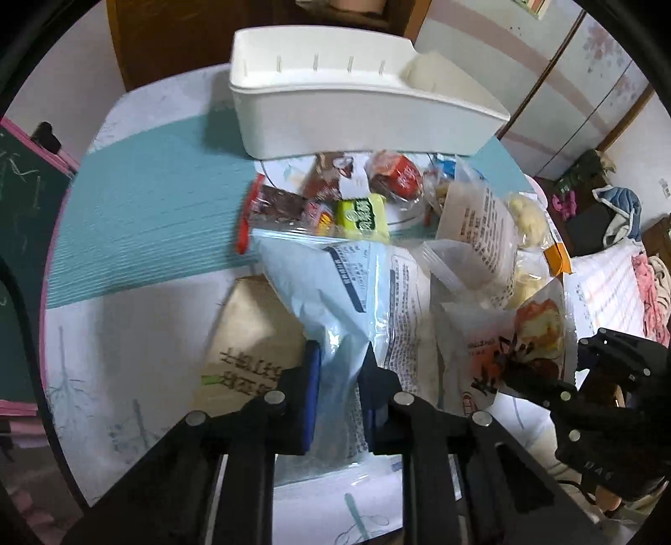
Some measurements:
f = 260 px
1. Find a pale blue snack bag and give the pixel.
(336,302)
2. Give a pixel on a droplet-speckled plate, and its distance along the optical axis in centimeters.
This image doesn't seem to have a droplet-speckled plate in it.
